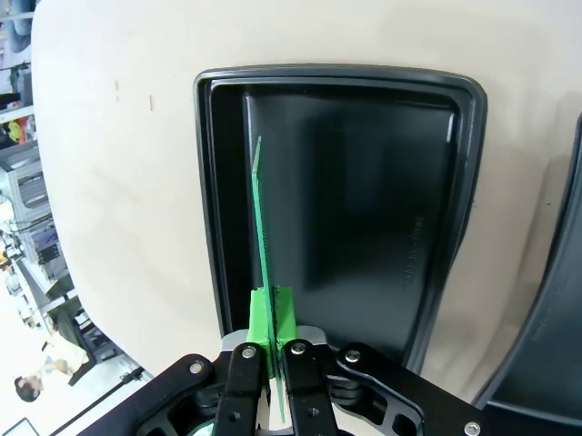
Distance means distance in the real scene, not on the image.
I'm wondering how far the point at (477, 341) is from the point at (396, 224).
8.3 centimetres
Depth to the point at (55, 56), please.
30.2 centimetres
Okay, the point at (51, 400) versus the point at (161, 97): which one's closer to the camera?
the point at (161, 97)
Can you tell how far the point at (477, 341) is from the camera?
15.7 centimetres
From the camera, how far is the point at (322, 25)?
14.2 centimetres
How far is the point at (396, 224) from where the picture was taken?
15.9 centimetres
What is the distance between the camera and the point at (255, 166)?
17.3 centimetres
